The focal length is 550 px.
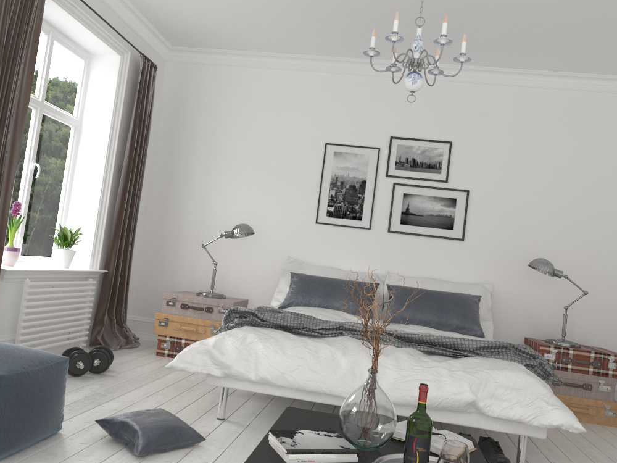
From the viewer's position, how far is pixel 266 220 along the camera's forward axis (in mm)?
5487

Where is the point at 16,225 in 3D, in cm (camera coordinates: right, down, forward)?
(-212, -5, 398)

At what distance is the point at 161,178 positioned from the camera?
18.6 feet

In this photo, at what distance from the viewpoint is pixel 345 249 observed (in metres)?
5.35

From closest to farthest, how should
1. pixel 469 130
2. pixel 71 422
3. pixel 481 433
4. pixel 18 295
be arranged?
pixel 71 422, pixel 481 433, pixel 18 295, pixel 469 130

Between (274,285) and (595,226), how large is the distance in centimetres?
307

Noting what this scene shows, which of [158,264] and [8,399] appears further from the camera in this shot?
[158,264]

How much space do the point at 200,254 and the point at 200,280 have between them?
268 millimetres

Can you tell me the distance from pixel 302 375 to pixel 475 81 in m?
3.61

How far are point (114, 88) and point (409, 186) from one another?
9.43 ft

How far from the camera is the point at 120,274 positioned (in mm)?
5119

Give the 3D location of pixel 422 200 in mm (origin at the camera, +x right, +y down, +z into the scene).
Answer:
(1098, -300, 5270)

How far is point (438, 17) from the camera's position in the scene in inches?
171

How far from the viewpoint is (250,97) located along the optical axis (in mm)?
5609

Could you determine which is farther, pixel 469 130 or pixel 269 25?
pixel 469 130

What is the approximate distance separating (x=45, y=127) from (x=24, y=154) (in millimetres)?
343

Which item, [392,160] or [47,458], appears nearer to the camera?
[47,458]

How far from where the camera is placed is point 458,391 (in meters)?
2.83

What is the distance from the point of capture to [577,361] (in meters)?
4.28

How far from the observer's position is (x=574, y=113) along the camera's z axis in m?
5.13

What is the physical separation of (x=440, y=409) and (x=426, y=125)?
318 centimetres

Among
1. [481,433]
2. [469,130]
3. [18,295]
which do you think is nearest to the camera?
[481,433]

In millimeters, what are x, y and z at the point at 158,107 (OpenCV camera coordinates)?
(-1570, -1299, 5722)
